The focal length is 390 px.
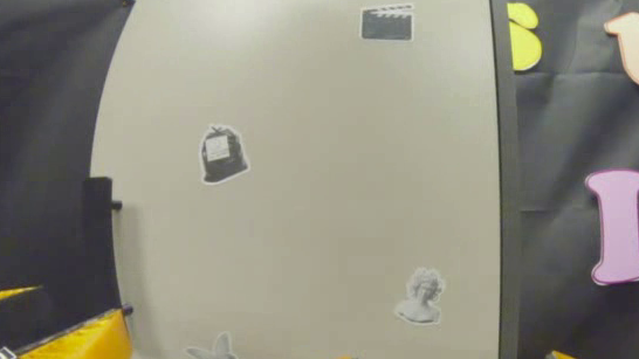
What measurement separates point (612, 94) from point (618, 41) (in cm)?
19.5

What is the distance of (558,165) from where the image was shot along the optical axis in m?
0.727

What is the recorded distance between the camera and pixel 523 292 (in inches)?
27.76

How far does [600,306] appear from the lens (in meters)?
0.629

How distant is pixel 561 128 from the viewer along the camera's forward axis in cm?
73.4

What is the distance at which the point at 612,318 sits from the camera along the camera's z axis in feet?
2.010

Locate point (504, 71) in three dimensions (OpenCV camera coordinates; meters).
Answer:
(0.150, -0.109, 0.282)

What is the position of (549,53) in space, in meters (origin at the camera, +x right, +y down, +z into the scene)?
(0.537, -0.381, 0.763)

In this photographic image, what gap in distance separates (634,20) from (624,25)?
48 mm

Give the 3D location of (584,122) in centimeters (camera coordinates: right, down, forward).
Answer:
(59.7, -17.2, 70.7)

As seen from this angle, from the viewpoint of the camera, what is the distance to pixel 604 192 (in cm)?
66.7

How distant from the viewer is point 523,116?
776mm

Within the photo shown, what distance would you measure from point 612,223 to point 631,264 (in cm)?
12.4

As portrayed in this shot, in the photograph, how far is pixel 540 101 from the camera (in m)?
0.769

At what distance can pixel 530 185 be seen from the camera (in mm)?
745
